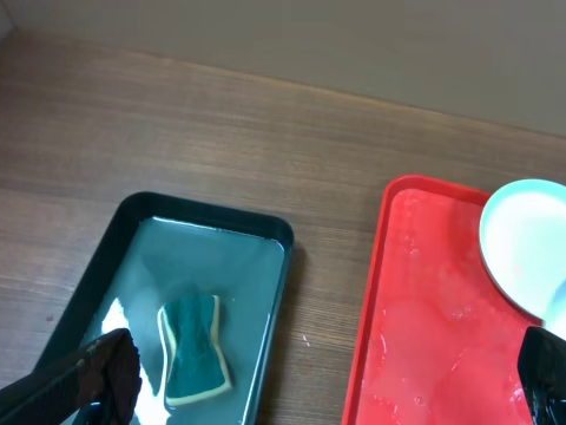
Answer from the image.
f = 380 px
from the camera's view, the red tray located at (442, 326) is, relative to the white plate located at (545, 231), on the left.
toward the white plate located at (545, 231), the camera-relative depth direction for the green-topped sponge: farther
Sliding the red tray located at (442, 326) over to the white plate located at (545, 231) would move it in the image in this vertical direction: up.
